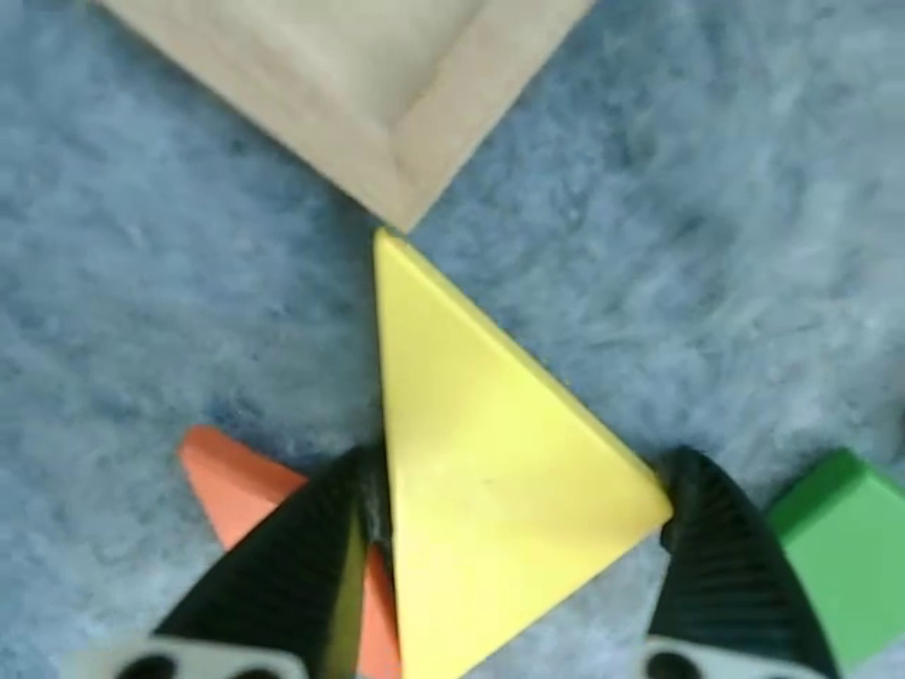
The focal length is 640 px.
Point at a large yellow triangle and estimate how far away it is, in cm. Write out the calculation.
Location: (519, 495)
Edge pixels: (390, 456), (620, 441)
Span in the image = √((620 − 390)² + (456 − 441)²) = 230 px
Actual span ≈ 3.9 cm
Distance from the camera = focal length × actual span ÷ span in the image = 640 × 3.9 ÷ 230 = 10.9 cm
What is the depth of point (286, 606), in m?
0.08
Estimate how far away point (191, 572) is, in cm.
13.2
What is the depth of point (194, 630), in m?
0.07
